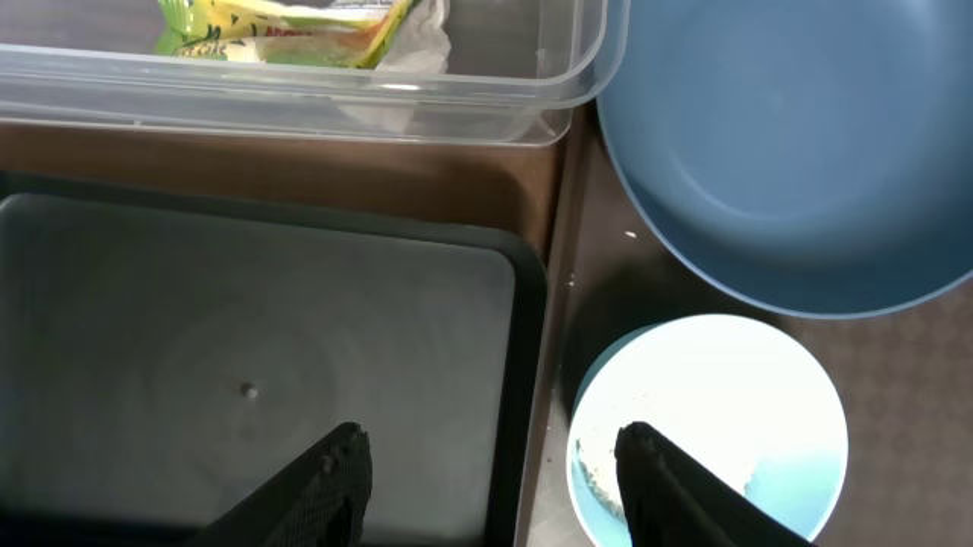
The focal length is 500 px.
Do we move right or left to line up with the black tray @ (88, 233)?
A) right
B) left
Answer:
B) left
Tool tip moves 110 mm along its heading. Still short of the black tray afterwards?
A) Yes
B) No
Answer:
A) Yes
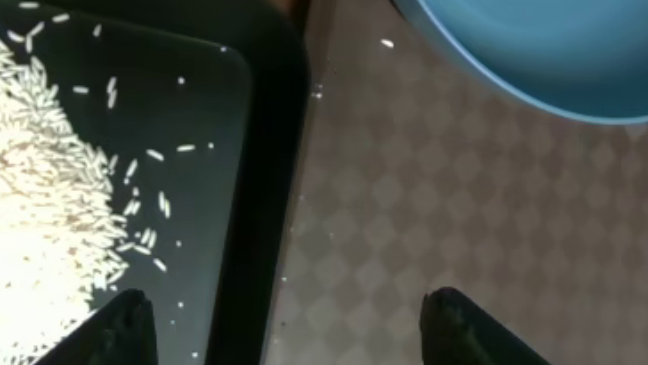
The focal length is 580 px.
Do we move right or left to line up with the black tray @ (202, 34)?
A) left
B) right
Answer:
A) left
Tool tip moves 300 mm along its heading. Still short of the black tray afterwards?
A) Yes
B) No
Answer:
B) No
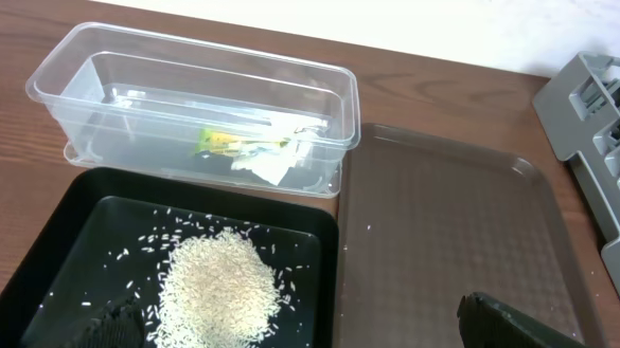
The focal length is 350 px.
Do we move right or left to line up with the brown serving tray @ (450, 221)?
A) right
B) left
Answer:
A) right
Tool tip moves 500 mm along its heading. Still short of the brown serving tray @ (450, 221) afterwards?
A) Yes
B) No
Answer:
B) No
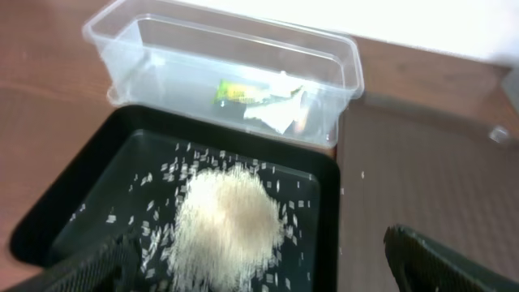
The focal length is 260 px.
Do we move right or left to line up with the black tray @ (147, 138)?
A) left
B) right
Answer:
A) left
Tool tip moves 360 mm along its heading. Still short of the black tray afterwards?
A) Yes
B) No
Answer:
B) No
